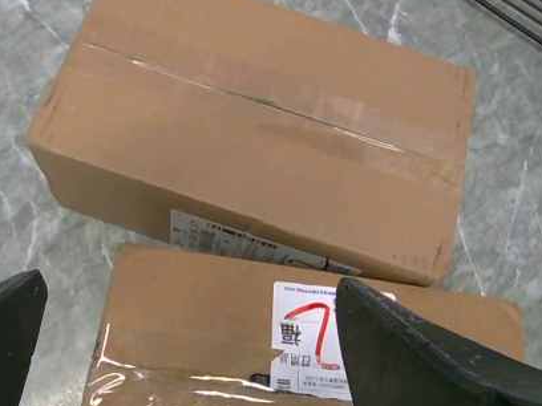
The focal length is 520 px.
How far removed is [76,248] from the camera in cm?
38.5

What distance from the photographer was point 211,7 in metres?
0.361

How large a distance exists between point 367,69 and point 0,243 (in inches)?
11.67

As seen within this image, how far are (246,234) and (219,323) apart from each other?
66mm

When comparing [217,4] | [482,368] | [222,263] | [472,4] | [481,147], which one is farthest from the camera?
[472,4]

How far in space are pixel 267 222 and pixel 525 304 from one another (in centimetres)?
25.8

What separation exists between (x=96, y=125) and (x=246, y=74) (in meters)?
0.104

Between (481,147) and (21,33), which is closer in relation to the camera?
(21,33)

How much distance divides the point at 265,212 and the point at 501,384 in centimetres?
24.1

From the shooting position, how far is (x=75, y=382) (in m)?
0.350

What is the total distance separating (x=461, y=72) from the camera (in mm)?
385

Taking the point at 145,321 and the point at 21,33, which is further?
the point at 21,33

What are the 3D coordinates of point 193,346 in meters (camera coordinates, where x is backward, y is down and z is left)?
(-0.285, 0.081, 0.044)

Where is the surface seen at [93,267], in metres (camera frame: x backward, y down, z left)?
(-0.383, 0.049, 0.135)

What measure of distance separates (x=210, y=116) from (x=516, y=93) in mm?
338

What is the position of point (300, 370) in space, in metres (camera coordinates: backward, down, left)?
(-0.293, 0.095, -0.016)

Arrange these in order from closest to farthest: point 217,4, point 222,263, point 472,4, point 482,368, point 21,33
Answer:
1. point 482,368
2. point 222,263
3. point 217,4
4. point 21,33
5. point 472,4

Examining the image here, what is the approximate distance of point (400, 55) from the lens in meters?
0.380

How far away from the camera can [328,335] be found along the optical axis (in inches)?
12.00

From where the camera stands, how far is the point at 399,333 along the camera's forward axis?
102 millimetres

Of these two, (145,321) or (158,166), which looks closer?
(145,321)

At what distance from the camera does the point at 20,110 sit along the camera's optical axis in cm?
41.7

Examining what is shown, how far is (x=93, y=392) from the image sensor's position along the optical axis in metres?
0.265
